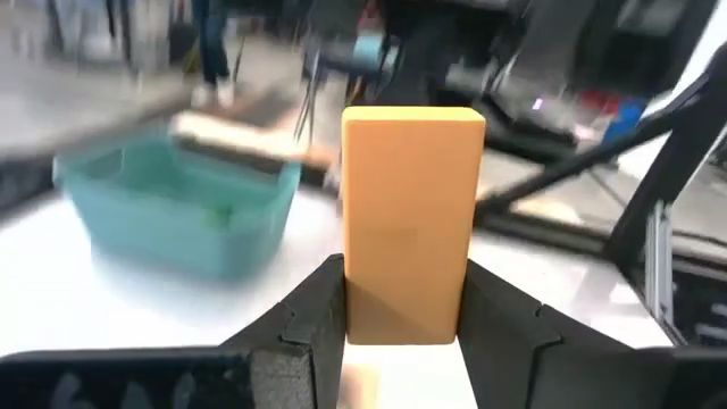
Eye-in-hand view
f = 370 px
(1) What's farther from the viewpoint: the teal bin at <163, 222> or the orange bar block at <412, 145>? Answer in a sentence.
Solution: That's the teal bin.
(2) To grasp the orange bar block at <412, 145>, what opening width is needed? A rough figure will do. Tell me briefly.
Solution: 0.03 meters or so.
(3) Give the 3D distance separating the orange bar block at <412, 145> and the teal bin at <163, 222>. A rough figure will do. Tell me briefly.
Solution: About 0.30 meters apart.
